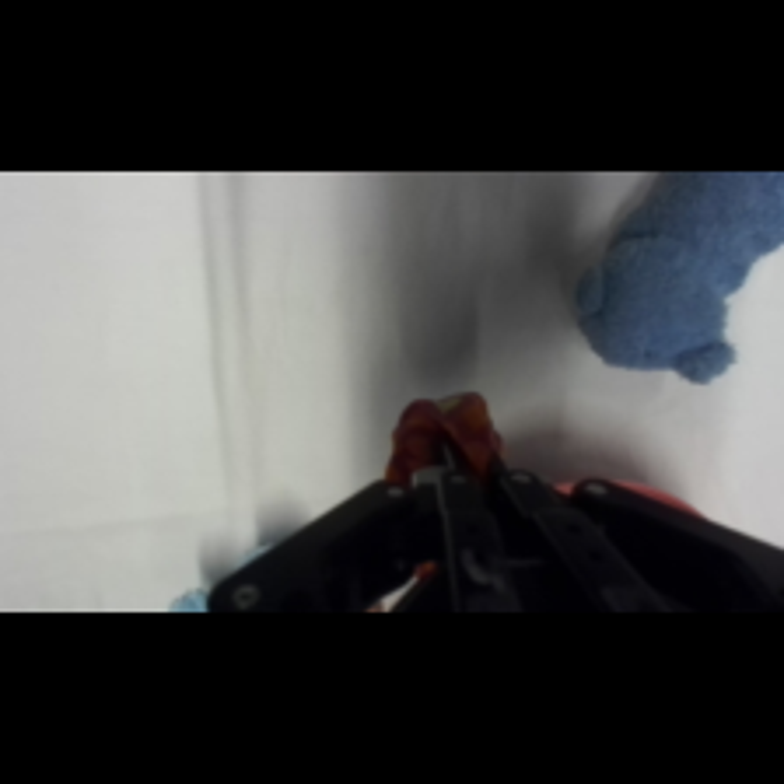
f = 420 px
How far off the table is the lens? The camera is at 288 mm.
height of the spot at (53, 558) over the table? It's 0 mm up.
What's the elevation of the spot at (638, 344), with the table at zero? It's 66 mm up.
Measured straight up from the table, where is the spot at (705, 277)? Its height is 52 mm.
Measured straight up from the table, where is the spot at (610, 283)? It's 56 mm up.
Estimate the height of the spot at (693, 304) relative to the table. It's 66 mm up.
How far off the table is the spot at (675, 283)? Its height is 62 mm.
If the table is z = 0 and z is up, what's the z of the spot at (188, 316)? Its height is 0 mm.
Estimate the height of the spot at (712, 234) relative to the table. Its height is 48 mm.
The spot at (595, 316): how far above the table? It's 56 mm up.
